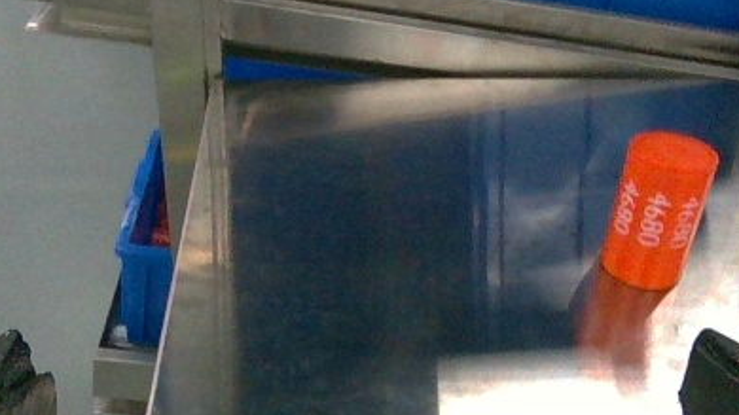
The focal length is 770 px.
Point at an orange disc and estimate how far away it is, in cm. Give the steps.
Position in the image: (669, 165)
Edge pixels: (631, 285), (680, 135)
Span in the image = sqrt((680 - 631)^2 + (285 - 135)^2) = 158 px
True span: about 9.1 cm
Distance from the camera = focal length * true span / span in the image = 770 * 9.1 / 158 = 44.3 cm
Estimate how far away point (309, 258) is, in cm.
48.0
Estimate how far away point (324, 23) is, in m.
0.727
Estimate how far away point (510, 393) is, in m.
0.380
